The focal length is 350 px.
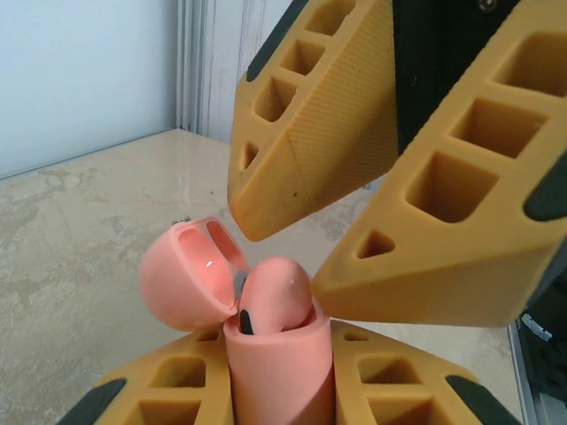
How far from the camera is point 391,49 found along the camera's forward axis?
3.38 inches

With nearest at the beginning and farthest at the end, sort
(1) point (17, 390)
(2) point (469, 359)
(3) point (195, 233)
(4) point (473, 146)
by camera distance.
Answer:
(4) point (473, 146), (3) point (195, 233), (1) point (17, 390), (2) point (469, 359)

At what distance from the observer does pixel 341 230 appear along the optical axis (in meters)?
0.54

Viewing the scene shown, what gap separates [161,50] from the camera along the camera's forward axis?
820 millimetres

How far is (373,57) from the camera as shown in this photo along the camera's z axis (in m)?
0.08

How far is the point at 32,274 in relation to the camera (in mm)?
364

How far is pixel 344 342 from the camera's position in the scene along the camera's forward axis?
0.243ft

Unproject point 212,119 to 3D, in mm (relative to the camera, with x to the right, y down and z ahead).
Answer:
(-170, -227, 867)

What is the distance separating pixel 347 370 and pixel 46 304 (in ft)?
1.21

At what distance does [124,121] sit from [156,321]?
2.008 ft

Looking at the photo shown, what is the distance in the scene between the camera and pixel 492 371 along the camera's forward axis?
0.35 meters

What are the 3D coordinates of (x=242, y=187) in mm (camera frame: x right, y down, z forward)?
(-8, -5, 76)

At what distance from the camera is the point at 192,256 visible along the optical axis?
0.07 m

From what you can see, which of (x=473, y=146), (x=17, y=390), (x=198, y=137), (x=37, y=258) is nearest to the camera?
(x=473, y=146)

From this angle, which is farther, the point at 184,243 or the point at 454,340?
the point at 454,340

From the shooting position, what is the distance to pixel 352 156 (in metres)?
0.10

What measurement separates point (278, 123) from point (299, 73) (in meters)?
0.02

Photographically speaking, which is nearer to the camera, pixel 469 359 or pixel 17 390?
pixel 17 390

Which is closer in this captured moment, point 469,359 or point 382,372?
point 382,372

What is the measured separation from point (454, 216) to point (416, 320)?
2.0 centimetres

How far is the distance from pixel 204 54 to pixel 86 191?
45.4 centimetres

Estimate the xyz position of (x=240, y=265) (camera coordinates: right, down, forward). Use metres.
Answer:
(-0.011, 0.015, 0.092)

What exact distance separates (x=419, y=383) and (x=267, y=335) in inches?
1.11
